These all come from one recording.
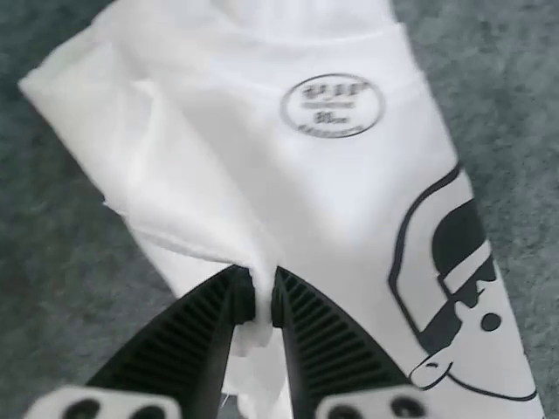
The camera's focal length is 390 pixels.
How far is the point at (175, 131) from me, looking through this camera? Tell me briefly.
About 5.4 inches.

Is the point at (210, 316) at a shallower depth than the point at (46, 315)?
Yes.

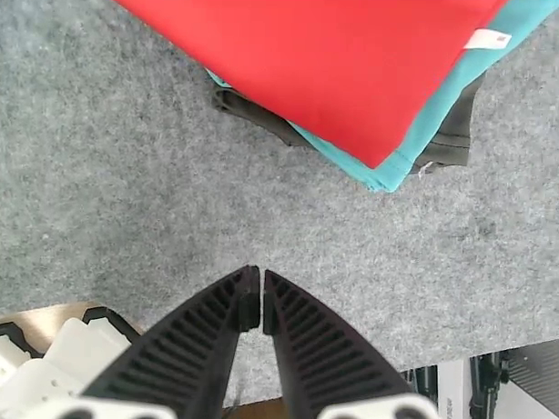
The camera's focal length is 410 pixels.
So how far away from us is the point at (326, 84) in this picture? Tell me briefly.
Depth: 6.7 inches.

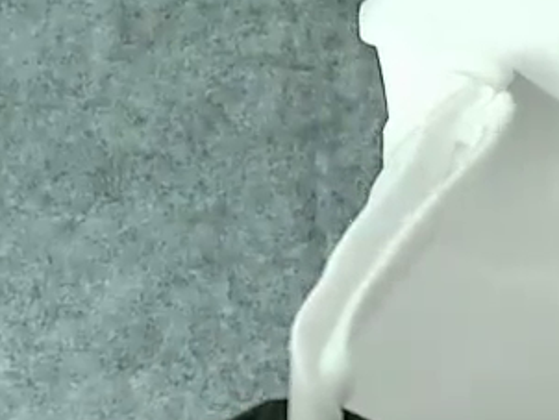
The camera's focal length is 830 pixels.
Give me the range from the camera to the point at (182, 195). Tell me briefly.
The point at (182, 195) sits about 10.1 inches away.

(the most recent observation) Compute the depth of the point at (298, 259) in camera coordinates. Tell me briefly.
It's roughly 9.5 inches from the lens.

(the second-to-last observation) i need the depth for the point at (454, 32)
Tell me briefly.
Maybe 7.1 inches.

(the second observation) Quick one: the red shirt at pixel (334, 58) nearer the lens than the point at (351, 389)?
No.

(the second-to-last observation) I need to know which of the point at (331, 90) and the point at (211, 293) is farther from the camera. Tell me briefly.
The point at (331, 90).

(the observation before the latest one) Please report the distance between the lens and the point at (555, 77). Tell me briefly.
Depth: 10.6 inches.

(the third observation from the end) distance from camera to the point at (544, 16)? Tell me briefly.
The camera is 6.1 inches from the point at (544, 16).

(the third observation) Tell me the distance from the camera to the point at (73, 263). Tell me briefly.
It's 10.5 inches away.

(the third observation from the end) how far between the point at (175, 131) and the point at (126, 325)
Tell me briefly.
Somewhere around 3.6 inches.

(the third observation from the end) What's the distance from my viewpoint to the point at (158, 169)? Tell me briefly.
Depth: 5.5 inches.

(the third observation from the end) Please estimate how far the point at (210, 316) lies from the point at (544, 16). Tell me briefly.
I'd say 6.6 inches.

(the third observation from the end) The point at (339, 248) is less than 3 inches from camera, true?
No.

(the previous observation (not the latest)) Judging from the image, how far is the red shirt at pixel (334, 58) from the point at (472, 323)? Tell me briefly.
The distance is about 9.1 inches.

